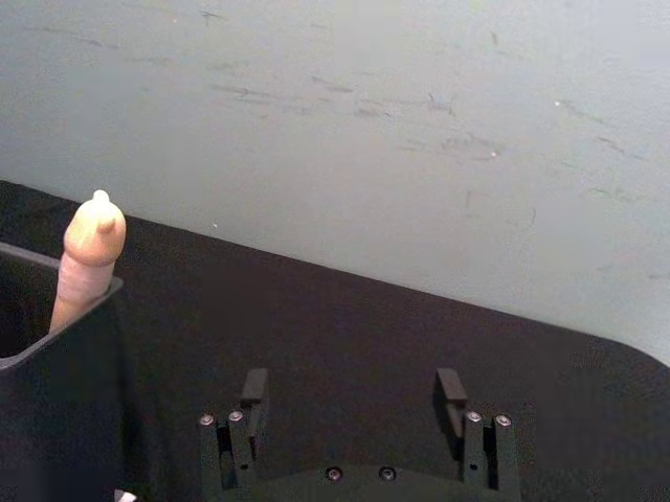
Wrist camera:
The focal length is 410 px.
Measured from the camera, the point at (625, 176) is 0.35 m away.
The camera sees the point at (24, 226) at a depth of 0.40 m.
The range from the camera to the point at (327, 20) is 0.35 m.
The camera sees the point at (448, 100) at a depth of 0.36 m.
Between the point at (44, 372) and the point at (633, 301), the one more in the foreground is the point at (44, 372).
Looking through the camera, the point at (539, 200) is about 0.38 m away.
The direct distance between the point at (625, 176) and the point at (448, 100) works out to 0.17 m.
